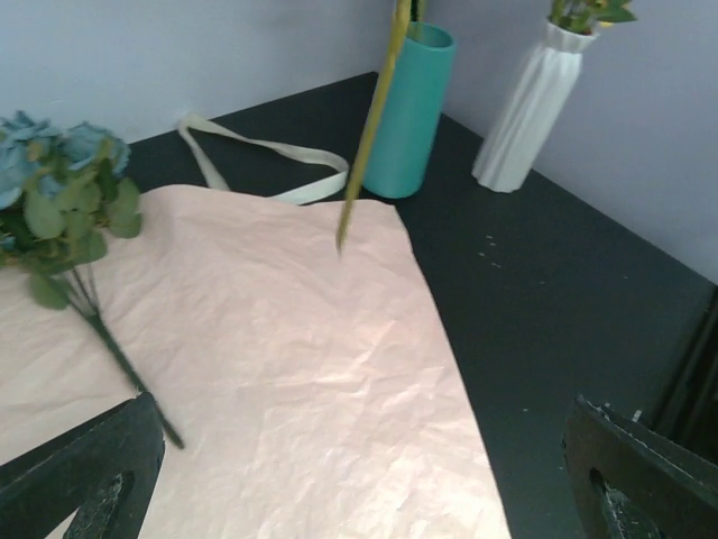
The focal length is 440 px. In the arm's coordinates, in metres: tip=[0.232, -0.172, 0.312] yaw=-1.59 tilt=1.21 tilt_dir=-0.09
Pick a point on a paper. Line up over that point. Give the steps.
Paper: at (297, 362)
Going straight down, the gripper lands: below the picture
Gap right in the picture ~ -0.013 m
Gap up in the picture ~ 0.191 m
Picture right, in the arm's axes = (cos(yaw), sin(yaw)) = (cos(-1.59), sin(-1.59)) = (-0.019, -1.000)
Picture up, in the arm's axes = (-sin(yaw), cos(yaw)) = (1.000, -0.019)
Move = gap right * picture right + gap up * picture up = -0.013 * (-0.019, -1.000) + 0.191 * (1.000, -0.019) = (0.191, 0.009) m
Goal = tip + move = (0.232, -0.172) + (0.191, 0.009) = (0.423, -0.163) m
Length of the move = sqrt(0.191**2 + 0.009**2) = 0.191 m
Lined up before the move (within 0.02 m)? 0.191 >= 0.02, so no
